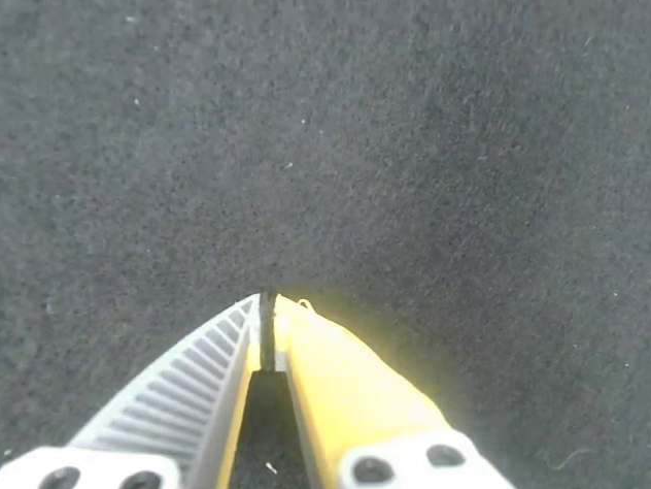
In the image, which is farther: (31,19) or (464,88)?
(464,88)

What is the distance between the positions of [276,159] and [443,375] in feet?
0.299

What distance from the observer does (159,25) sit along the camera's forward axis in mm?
123

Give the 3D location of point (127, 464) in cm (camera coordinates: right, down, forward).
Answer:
(-3.0, 3.3, 7.0)

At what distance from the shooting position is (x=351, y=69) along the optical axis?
145 millimetres

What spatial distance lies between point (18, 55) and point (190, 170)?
4.8cm

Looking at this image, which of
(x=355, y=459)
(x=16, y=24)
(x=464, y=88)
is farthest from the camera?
(x=464, y=88)

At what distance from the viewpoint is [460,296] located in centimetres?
16.1

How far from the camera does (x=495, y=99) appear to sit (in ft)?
0.533

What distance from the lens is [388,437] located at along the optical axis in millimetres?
79

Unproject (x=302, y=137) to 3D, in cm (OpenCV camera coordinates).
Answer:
(-0.7, -3.2, 14.1)

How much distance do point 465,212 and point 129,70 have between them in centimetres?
11.1

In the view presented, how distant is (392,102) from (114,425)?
0.389 feet

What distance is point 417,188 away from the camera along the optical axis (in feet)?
0.507

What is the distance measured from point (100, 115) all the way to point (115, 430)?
0.078 meters

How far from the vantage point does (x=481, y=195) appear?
0.531 ft

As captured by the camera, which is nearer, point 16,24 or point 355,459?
point 355,459

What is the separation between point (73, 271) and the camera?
4.60 inches

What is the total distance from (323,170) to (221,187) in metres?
0.032

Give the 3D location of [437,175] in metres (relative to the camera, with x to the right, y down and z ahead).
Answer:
(0.037, -0.023, 0.157)

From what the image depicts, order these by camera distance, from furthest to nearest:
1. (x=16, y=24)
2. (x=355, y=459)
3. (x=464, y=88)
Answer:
1. (x=464, y=88)
2. (x=16, y=24)
3. (x=355, y=459)

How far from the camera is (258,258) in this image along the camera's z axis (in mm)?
138
